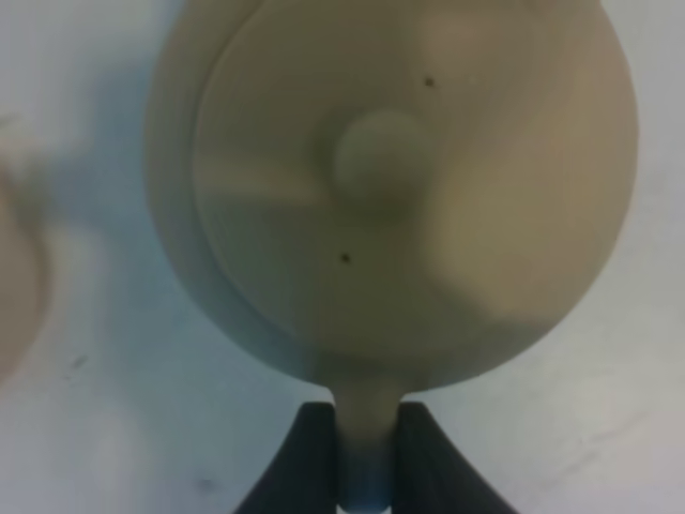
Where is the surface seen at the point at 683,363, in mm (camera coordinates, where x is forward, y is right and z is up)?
(230, 119, -38)

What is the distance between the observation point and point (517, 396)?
242 millimetres

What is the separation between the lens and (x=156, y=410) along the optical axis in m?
0.269

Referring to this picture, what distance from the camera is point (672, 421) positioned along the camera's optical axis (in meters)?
0.233

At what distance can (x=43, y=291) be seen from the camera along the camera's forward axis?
26.5 cm

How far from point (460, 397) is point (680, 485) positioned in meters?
0.082

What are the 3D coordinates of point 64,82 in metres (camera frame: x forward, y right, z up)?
(0.260, -0.109, 0.068)

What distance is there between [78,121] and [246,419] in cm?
13.6

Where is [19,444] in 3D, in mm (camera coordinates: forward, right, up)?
(285, -139, -83)

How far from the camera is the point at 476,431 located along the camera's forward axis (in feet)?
0.811

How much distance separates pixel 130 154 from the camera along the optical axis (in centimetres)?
25.8

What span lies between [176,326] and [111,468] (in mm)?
69

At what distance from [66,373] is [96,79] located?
12.1cm

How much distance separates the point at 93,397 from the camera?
275 mm

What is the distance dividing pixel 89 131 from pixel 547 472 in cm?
22.0

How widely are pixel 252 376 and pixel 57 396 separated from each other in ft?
0.287

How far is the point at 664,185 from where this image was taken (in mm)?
223

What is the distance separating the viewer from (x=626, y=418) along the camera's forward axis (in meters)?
0.236
